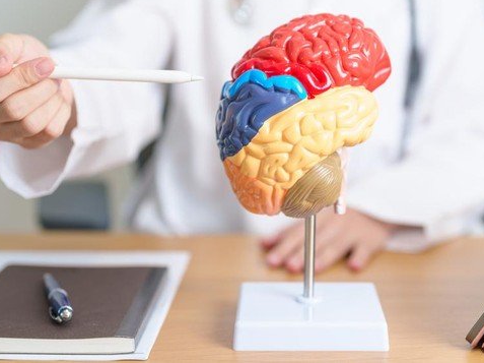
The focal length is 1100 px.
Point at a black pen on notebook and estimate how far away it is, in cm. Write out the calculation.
Position in the image: (57, 300)
Opposite edges: (47, 273), (65, 321)
Size in the image = √((65 - 47)² + (321 - 273)²) = 51 px
Real size ≈ 3.8 cm
Depth = focal length × real size / size in the image = 1100 × 3.8 / 51 = 82.0 cm
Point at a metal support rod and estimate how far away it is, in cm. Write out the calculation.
Position in the image: (309, 258)
Opposite edges: (308, 298), (312, 215)
Size in the image = √((312 - 308)² + (298 - 215)²) = 83 px
Real size ≈ 6.3 cm
Depth = focal length × real size / size in the image = 1100 × 6.3 / 83 = 83.5 cm
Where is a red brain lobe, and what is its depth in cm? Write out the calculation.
Position in the image: (321, 53)
Opposite edges: (246, 53), (388, 55)
Size in the image = √((388 - 246)² + (55 - 53)²) = 142 px
Real size ≈ 9.9 cm
Depth = focal length × real size / size in the image = 1100 × 9.9 / 142 = 76.7 cm
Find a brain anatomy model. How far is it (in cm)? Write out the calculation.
Position in the image: (299, 112)
Opposite edges: (249, 209), (346, 16)
Size in the image = √((346 - 249)² + (209 - 16)²) = 216 px
Real size ≈ 14.9 cm
Depth = focal length × real size / size in the image = 1100 × 14.9 / 216 = 75.9 cm
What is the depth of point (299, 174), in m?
0.757
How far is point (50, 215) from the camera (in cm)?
108.6
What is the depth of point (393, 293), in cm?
90.5
